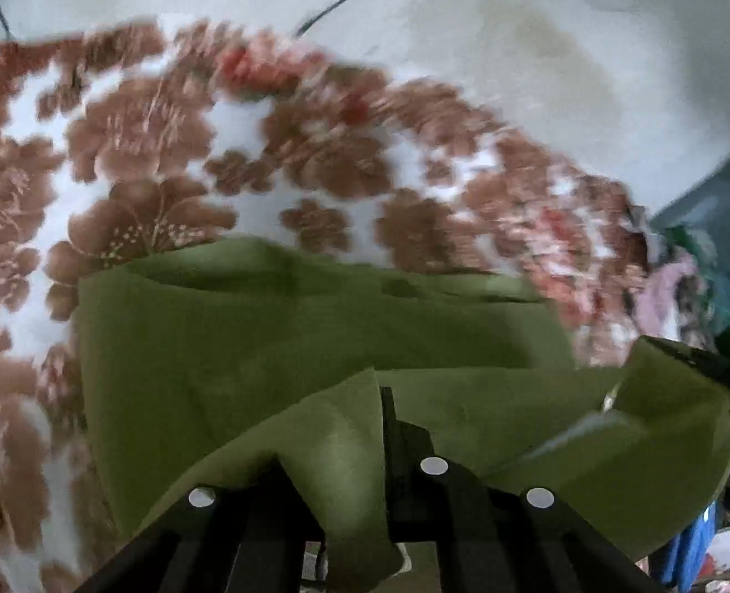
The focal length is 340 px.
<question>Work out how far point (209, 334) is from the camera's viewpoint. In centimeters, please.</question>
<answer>25.2</answer>
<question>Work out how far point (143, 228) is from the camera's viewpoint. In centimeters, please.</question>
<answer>28.2</answer>
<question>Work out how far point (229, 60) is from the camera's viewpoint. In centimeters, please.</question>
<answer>39.3</answer>
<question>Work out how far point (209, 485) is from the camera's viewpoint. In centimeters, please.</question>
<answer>7.2</answer>
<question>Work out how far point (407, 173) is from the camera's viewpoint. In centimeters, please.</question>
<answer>50.2</answer>
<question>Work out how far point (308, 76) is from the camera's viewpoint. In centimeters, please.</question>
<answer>45.3</answer>
